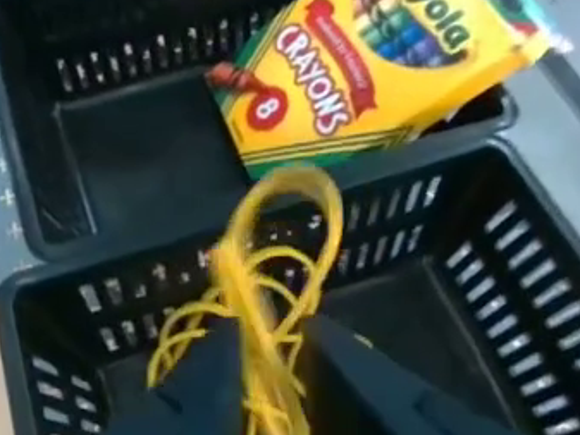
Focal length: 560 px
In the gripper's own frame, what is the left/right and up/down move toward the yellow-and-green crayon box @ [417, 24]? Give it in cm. right: 5.1 and up: 6.2
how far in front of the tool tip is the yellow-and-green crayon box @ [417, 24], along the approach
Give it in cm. 10.3
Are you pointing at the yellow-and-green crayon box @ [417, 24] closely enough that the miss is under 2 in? No
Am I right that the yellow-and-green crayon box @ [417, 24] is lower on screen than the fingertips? No
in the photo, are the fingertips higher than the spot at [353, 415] Yes
